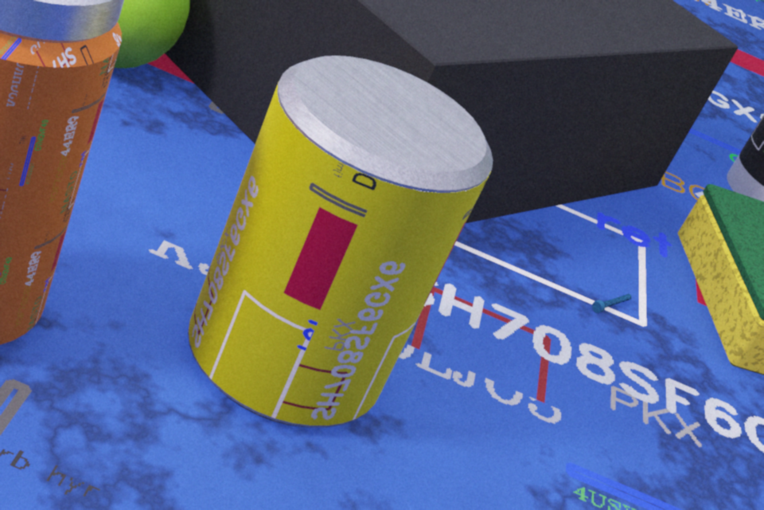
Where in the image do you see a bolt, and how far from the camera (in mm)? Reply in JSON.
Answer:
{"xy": [602, 305], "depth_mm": 567}

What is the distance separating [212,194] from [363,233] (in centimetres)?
16.3

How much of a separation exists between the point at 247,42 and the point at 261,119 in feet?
0.115

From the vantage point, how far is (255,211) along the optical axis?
0.400 m

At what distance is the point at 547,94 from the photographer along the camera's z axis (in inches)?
22.13

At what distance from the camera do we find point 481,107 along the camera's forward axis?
0.534 metres

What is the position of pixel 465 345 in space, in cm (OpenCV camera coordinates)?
(3.4, 3.7, 51.1)

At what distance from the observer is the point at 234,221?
41.3 centimetres

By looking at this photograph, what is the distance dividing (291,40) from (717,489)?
0.851 ft

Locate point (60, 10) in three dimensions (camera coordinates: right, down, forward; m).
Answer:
(-0.086, -0.066, 0.337)

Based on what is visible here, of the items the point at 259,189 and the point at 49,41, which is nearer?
the point at 49,41

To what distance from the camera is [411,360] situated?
489 millimetres

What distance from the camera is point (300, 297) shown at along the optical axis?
0.399 m

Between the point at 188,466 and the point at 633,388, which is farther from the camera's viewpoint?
the point at 633,388

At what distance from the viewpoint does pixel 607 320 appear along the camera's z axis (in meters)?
0.568

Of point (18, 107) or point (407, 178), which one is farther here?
point (407, 178)

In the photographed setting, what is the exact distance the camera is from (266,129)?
0.397 meters

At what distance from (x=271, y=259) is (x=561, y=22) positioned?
247 millimetres
